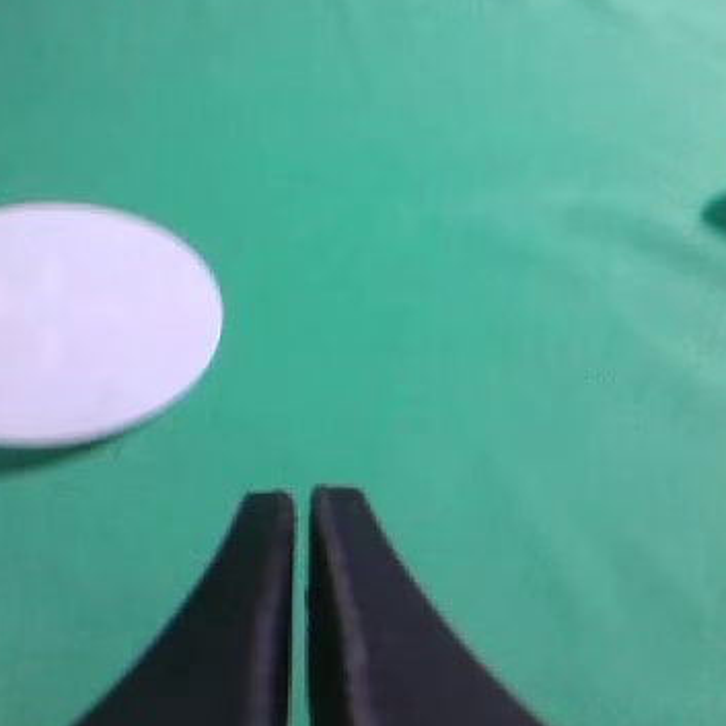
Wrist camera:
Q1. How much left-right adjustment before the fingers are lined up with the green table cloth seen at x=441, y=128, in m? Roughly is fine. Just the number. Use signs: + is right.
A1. 0.06

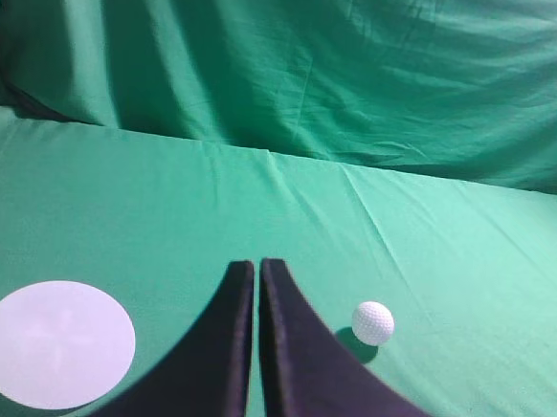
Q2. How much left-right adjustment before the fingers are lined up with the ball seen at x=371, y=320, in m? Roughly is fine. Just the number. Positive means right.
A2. 0.11

